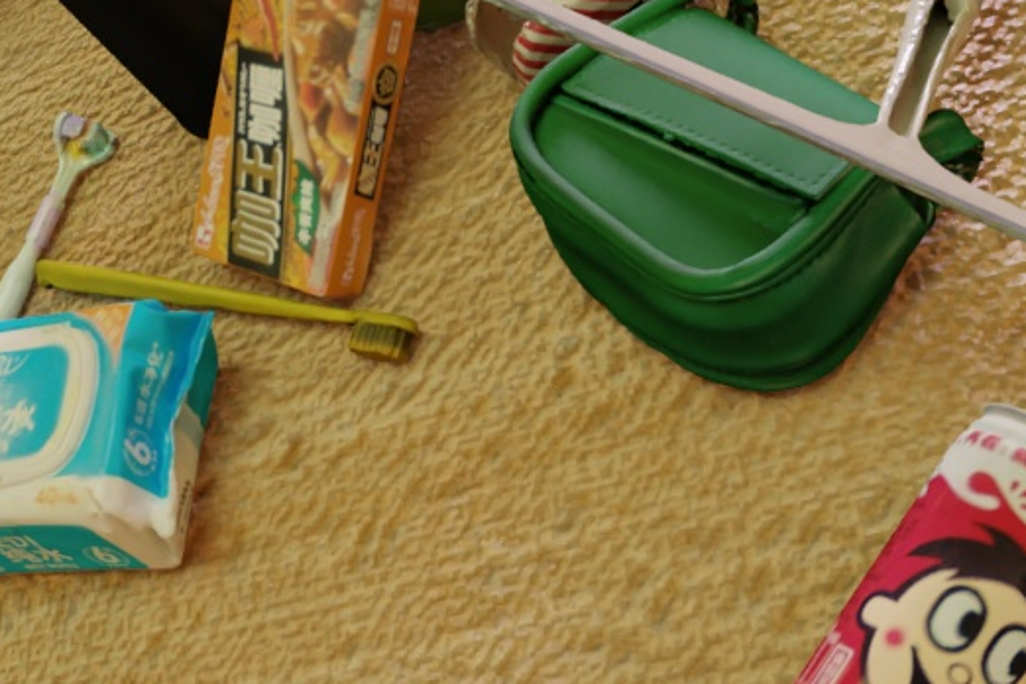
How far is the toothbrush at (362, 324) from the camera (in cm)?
71.7
